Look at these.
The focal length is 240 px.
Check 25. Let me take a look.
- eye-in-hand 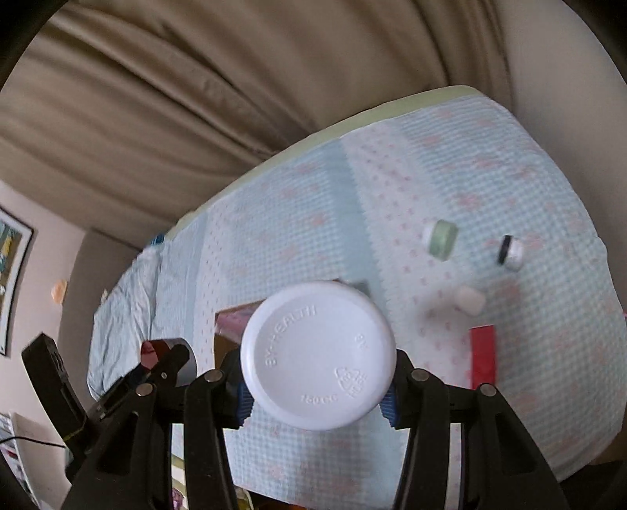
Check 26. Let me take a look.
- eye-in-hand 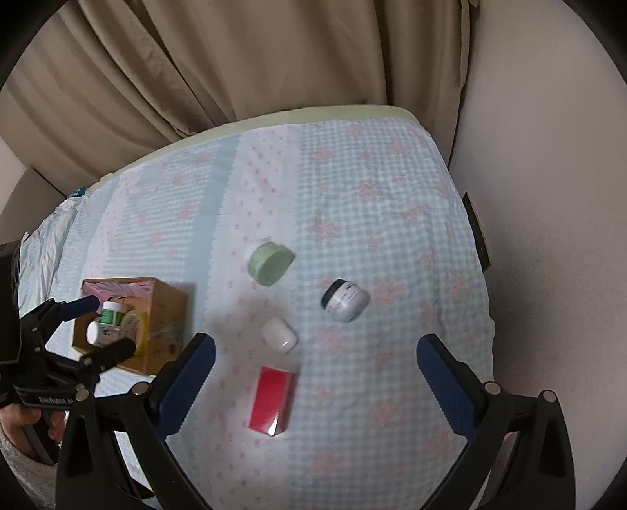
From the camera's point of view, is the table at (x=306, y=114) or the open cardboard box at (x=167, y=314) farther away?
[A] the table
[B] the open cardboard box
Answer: A
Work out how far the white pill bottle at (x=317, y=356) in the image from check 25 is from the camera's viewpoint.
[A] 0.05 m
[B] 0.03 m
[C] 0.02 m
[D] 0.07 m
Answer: D
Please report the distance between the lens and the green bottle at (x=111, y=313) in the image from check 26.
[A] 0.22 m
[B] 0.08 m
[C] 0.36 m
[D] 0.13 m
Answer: C
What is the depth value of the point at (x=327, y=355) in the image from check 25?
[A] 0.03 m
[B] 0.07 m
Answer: B
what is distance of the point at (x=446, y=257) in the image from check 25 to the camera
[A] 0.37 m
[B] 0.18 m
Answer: A
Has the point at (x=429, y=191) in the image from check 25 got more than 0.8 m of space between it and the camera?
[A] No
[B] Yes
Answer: A
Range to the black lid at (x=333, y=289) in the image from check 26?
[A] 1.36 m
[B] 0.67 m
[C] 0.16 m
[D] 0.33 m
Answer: D
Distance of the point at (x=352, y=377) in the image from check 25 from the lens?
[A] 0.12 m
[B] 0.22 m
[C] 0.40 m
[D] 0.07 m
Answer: D
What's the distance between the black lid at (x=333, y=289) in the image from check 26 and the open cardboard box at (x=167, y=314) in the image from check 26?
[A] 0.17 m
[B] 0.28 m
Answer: B
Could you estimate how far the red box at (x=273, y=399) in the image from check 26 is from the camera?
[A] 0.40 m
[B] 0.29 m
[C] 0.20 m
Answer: B
